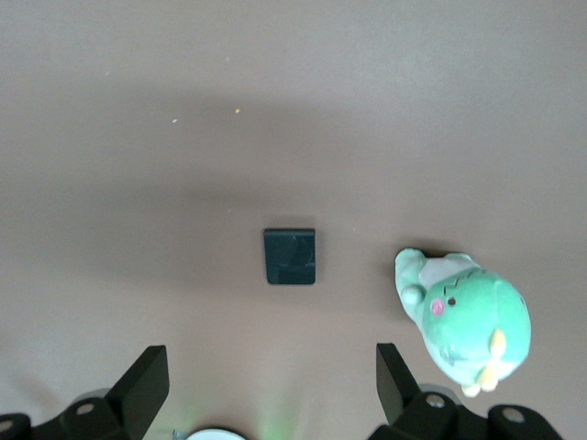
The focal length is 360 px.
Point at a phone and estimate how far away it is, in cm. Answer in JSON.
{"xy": [289, 256], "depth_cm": 49.4}
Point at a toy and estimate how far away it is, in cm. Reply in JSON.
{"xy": [472, 321], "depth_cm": 33.2}
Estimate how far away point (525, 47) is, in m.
0.390
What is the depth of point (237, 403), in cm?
62.4
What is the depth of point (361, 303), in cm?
52.9
